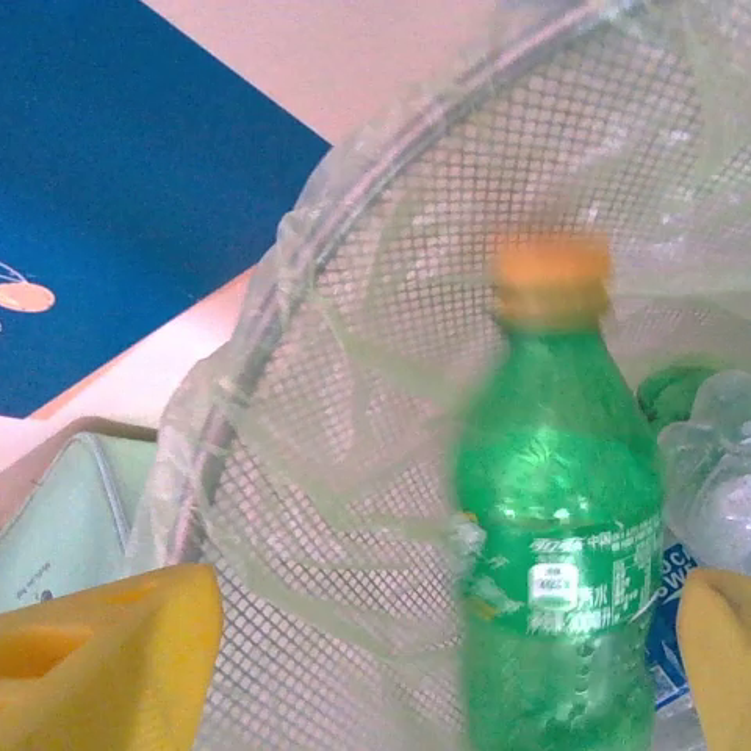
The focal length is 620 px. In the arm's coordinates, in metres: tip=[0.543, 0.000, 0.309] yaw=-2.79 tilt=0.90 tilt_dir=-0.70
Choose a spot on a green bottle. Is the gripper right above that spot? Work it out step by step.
Green bottle: pixel (557, 534)
Spot straight below the gripper: (570, 584)
Error right in the picture: about -0.001 m
Error up in the picture: about 0.011 m
Picture right, in the arm's axes = (cos(yaw), sin(yaw)) = (cos(-2.79), sin(-2.79)) = (-0.939, -0.344)
Picture up, in the arm's axes = (-sin(yaw), cos(yaw)) = (0.344, -0.939)
Move = error right * picture right + error up * picture up = -0.001 * (-0.939, -0.344) + 0.011 * (0.344, -0.939) = (0.005, -0.010) m
Goal = tip + move = (0.543, 0.000) + (0.005, -0.010) = (0.548, -0.010) m
Distance to move = sqrt(0.005^2 + (-0.010)^2) = 0.011 m
Lined up (within 0.02 m)? 0.011 < 0.02, so yes
